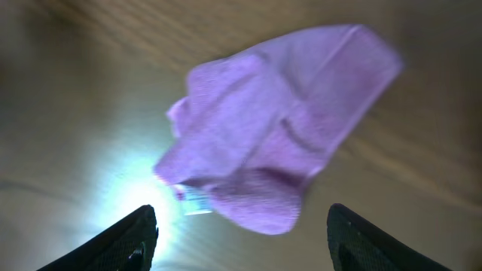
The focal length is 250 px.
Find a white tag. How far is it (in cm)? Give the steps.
Pixel: (194, 199)
Endpoints: (191, 187), (198, 214)
Size in pixels = √((198 - 191)² + (214 - 187)²) = 28 px
Physical size ≈ 3.2 cm
Distance = focal length × physical size / size in pixels = 250 × 3.2 / 28 = 28.6 cm
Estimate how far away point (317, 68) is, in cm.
25.7
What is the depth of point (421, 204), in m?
0.26
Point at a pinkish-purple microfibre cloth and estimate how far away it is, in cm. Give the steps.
Pixel: (280, 98)
Endpoints: (208, 197), (325, 27)
Size in pixels = √((325 - 208)² + (197 - 27)²) = 206 px
Physical size ≈ 22.0 cm
Distance = focal length × physical size / size in pixels = 250 × 22.0 / 206 = 26.7 cm
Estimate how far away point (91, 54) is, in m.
0.27
